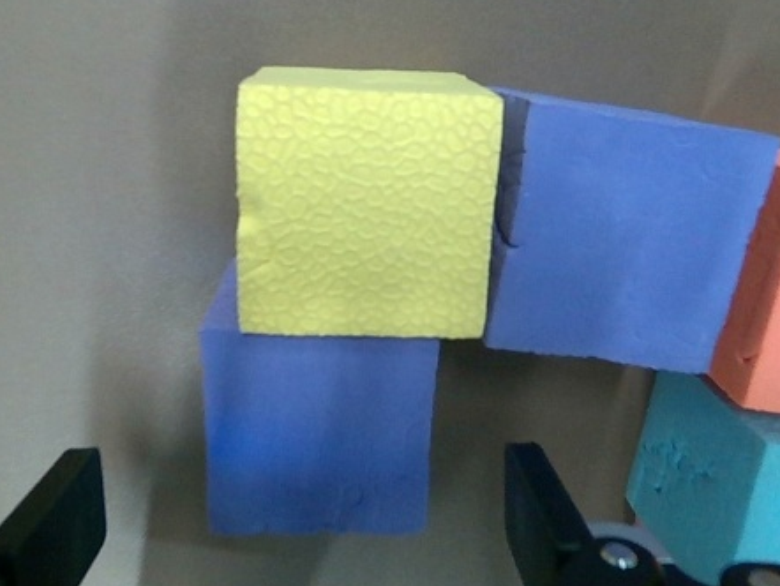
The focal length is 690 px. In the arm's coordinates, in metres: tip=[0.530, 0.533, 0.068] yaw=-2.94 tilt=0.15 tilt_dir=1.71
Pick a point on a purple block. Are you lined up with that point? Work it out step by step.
Purple block: pixel (316, 420)
Where the gripper would land: (307, 429)
Error right in the image ≈ 0.002 m
Error up in the image ≈ 0.002 m
Image right, in the arm's axes = (cos(yaw), sin(yaw)) = (cos(-2.94), sin(-2.94)) = (-0.980, -0.200)
Image up, in the arm's axes = (-sin(yaw), cos(yaw)) = (0.200, -0.980)
Move = error right × image right + error up × image up = 0.002 × (-0.980, -0.200) + 0.002 × (0.200, -0.980) = (-0.002, -0.002) m
Target = tip + move = (0.530, 0.533) + (-0.002, -0.002) = (0.528, 0.531) m
Distance to move = √((-0.002)² + (-0.002)²) = 0.003 m
Lined up (within 0.02 m)? 0.003 < 0.02, so yes
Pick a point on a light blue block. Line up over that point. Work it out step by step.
Light blue block: pixel (731, 484)
Where the gripper would land: (307, 429)
Error right in the image ≈ 0.117 m
Error up in the image ≈ -0.026 m
Image right, in the arm's axes = (cos(yaw), sin(yaw)) = (cos(-2.94), sin(-2.94)) = (-0.980, -0.200)
Image up, in the arm's axes = (-sin(yaw), cos(yaw)) = (0.200, -0.980)
Move = error right × image right + error up × image up = 0.117 × (-0.980, -0.200) + (-0.026) × (0.200, -0.980) = (-0.120, 0.002) m
Target = tip + move = (0.530, 0.533) + (-0.120, 0.002) = (0.410, 0.535) m
Distance to move = √((-0.120)² + 0.002²) = 0.120 m
Already lined up (within 0.02 m)? 0.120 ≥ 0.02, so no
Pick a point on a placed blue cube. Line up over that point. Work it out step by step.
Placed blue cube: pixel (625, 209)
Where the gripper would land: (307, 429)
Error right in the image ≈ 0.075 m
Error up in the image ≈ 0.057 m
Image right, in the arm's axes = (cos(yaw), sin(yaw)) = (cos(-2.94), sin(-2.94)) = (-0.980, -0.200)
Image up, in the arm's axes = (-sin(yaw), cos(yaw)) = (0.200, -0.980)
Move = error right × image right + error up × image up = 0.075 × (-0.980, -0.200) + 0.057 × (0.200, -0.980) = (-0.062, -0.071) m
Target = tip + move = (0.530, 0.533) + (-0.062, -0.071) = (0.468, 0.462) m
Distance to move = √((-0.062)² + (-0.071)²) = 0.094 m
Already lined up (within 0.02 m)? 0.094 ≥ 0.02, so no
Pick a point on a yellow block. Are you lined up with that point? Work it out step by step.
Yellow block: pixel (367, 170)
Where the gripper would land: (307, 429)
Error right in the image ≈ 0.016 m
Error up in the image ≈ 0.067 m
Image right, in the arm's axes = (cos(yaw), sin(yaw)) = (cos(-2.94), sin(-2.94)) = (-0.980, -0.200)
Image up, in the arm's axes = (-sin(yaw), cos(yaw)) = (0.200, -0.980)
Move = error right × image right + error up × image up = 0.016 × (-0.980, -0.200) + 0.067 × (0.200, -0.980) = (-0.002, -0.069) m
Target = tip + move = (0.530, 0.533) + (-0.002, -0.069) = (0.528, 0.464) m
Distance to move = √((-0.002)² + (-0.069)²) = 0.069 m
Lined up (within 0.02 m)? 0.069 ≥ 0.02, so no
